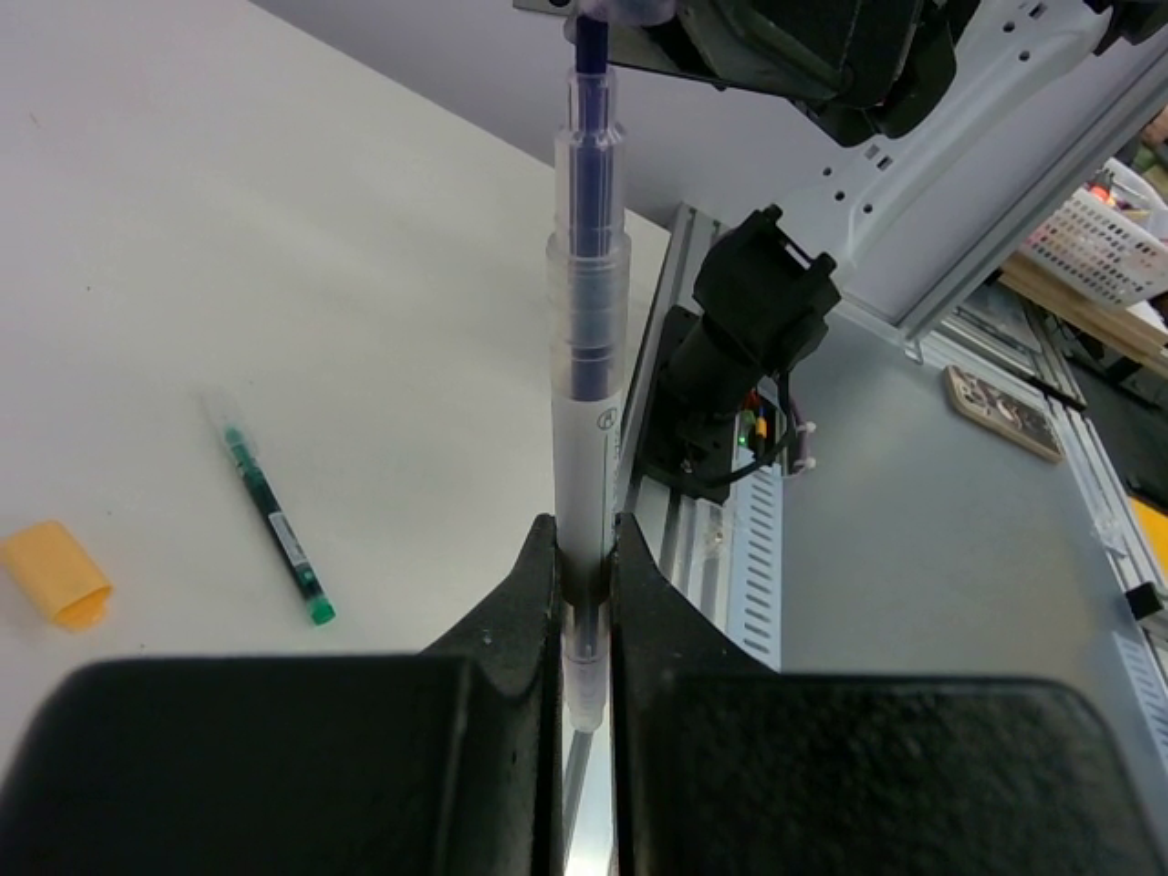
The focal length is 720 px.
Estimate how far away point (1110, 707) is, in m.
0.541
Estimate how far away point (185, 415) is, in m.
0.362
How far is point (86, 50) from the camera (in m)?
0.507
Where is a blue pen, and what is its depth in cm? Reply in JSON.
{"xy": [592, 165], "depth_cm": 8.0}
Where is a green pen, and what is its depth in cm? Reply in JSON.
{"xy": [278, 530], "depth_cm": 33.8}
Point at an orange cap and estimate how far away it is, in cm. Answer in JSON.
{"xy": [55, 572], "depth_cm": 27.8}
